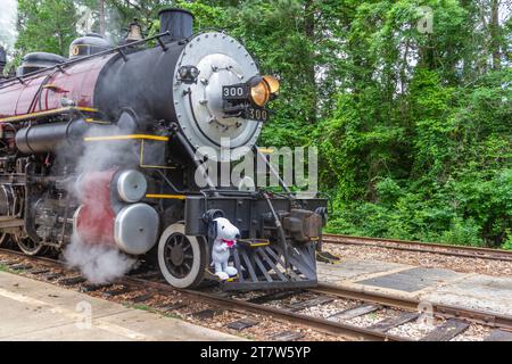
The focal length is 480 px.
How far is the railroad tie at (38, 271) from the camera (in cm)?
712.9
